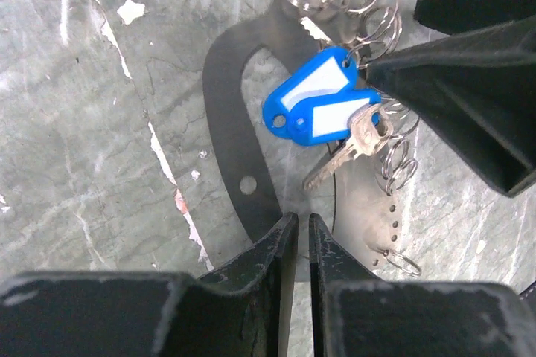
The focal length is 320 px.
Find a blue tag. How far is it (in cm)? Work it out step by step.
Pixel: (318, 117)
Edge pixels: (330, 95), (338, 139)
Apparent size = sqrt((338 - 330)**2 + (139 - 95)**2) = 45 px
Real size ~ 2.0 cm
Distance = focal length * real size / apparent size = 320 * 2.0 / 45 = 14.2 cm
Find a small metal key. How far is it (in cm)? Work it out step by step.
Pixel: (367, 140)
Edge pixels: (308, 190), (373, 125)
Apparent size = sqrt((373 - 308)**2 + (190 - 125)**2) = 92 px
Real size ~ 4.4 cm
Distance = focal length * real size / apparent size = 320 * 4.4 / 92 = 15.3 cm
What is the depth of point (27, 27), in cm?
9.6
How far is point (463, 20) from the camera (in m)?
0.147
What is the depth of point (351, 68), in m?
0.141
